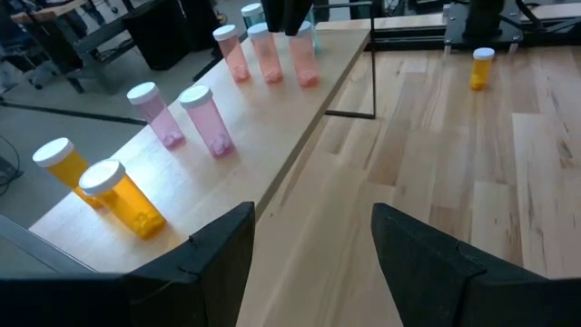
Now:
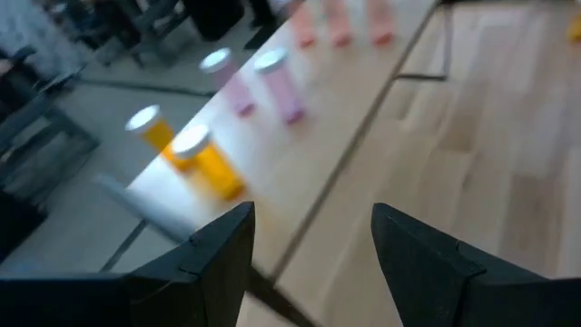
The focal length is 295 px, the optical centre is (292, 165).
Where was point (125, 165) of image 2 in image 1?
[51, 199]
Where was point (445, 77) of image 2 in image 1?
[373, 116]
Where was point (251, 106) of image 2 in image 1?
[182, 139]
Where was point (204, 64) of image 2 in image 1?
[129, 96]
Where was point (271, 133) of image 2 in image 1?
[199, 168]
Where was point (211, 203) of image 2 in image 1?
[128, 243]
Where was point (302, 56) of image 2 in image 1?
[237, 91]
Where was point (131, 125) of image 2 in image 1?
[37, 157]
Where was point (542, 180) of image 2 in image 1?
[455, 211]
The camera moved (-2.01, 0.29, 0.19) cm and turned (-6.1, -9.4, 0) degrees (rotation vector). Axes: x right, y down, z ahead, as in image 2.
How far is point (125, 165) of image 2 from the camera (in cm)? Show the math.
Same point in image 1: (51, 199)
Lens distortion: small
With the camera's turn undone = (51, 199) rotated by (6.1, 9.4, 0) degrees = (124, 165)
Disparity in x = 124 - 125 = -1 px, too small to triangulate
Estimated depth: about 220.1 cm
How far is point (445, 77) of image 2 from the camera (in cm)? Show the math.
Same point in image 1: (373, 116)
Lens distortion: small
With the camera's turn undone = (373, 116) rotated by (6.1, 9.4, 0) degrees = (431, 79)
Disparity in x = 431 - 445 = -14 px
Pixels from centre = 431 - 292 = 139 px
Depth = (focal length * move right - pixels from centre * move ahead) / disparity = (295 * (-2.01) - 139 * 0.19) / (-14) = (-592.95 - 26.41) / (-14) = -619.36 / (-14) = 44.2 cm
